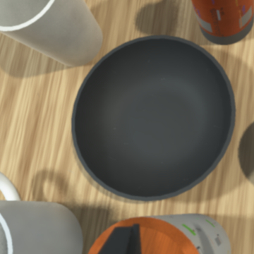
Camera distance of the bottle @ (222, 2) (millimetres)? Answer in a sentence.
The camera is 225 mm from the bottle @ (222, 2).
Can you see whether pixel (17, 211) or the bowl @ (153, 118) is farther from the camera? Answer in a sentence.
The bowl @ (153, 118) is further.
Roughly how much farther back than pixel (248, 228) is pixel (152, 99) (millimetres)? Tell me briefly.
Around 48 mm, I think.
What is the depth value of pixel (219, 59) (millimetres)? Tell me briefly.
281 mm from the camera.
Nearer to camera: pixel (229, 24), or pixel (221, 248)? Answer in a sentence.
I'd say pixel (221, 248).
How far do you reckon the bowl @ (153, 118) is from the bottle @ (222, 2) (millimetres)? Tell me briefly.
About 106 mm apart.
